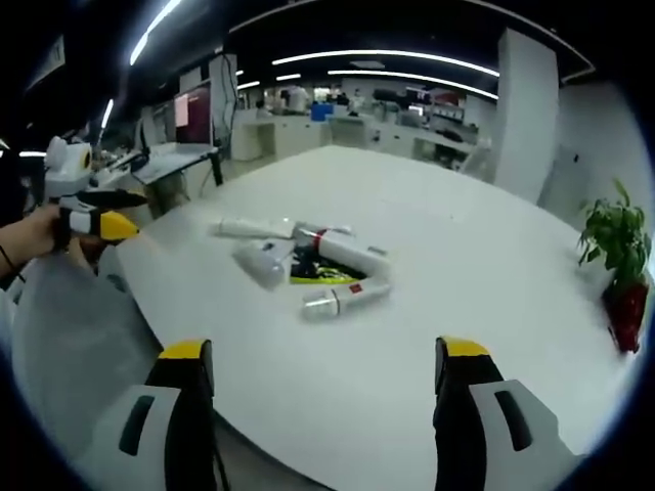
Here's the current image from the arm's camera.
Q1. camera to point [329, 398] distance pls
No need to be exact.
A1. 19 cm

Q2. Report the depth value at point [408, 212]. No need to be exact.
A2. 52 cm

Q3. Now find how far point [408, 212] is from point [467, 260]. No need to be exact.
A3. 20 cm

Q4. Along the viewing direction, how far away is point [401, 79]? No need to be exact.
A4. 368 cm

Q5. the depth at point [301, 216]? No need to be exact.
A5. 50 cm

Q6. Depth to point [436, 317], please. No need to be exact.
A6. 27 cm

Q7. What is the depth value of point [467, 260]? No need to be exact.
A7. 37 cm

